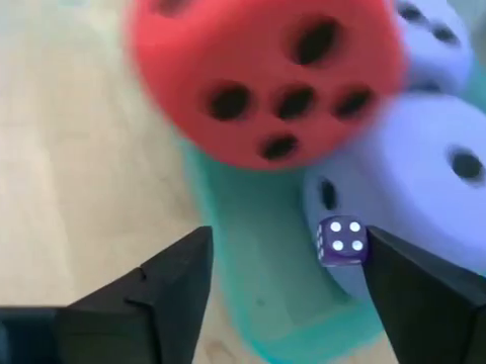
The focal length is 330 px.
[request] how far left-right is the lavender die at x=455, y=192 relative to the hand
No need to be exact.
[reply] That's 7 cm right.
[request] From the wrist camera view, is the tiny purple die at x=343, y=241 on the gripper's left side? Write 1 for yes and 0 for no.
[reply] 0
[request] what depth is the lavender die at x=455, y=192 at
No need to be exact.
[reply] Estimated at 13 cm.
